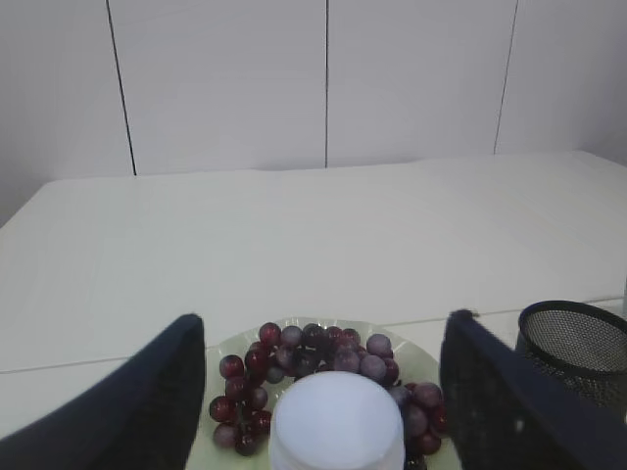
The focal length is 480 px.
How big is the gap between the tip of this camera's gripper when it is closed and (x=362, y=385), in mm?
43

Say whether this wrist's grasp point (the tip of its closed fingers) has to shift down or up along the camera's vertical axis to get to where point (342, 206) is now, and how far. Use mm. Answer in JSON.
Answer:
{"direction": "up", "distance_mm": 53}

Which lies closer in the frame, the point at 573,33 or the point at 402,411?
the point at 402,411

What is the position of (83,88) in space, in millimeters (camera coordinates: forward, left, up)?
(905, 429, 242)

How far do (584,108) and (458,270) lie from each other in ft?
2.358

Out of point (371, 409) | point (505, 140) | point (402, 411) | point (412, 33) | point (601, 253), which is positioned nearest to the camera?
point (371, 409)

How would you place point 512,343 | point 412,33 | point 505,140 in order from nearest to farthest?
1. point 512,343
2. point 412,33
3. point 505,140

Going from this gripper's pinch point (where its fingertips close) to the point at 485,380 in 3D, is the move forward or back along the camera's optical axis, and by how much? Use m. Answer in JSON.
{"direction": "back", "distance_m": 0.029}

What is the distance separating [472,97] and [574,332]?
777mm

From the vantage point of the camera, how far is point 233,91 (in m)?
0.953

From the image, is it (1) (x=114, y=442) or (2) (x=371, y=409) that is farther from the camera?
(2) (x=371, y=409)

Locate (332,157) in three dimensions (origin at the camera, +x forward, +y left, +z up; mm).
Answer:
(1052, -41, 134)

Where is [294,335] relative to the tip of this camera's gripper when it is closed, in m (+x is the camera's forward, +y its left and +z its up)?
(0.272, 0.018, -0.064)

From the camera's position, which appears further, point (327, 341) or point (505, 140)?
point (505, 140)

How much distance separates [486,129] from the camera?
108.6 cm

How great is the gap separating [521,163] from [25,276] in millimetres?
939

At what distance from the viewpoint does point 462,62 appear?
101.3cm

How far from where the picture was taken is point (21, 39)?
33.68 inches

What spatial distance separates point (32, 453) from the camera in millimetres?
64

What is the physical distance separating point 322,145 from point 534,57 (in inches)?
19.16

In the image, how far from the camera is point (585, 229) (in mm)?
728

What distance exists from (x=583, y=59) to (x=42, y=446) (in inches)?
48.25

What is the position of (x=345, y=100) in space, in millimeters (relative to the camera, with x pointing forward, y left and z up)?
(1006, -65, 246)

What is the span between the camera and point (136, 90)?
923mm

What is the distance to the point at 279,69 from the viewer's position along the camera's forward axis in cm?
95.1

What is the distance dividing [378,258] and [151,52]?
585 millimetres

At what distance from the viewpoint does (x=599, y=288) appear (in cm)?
57.9
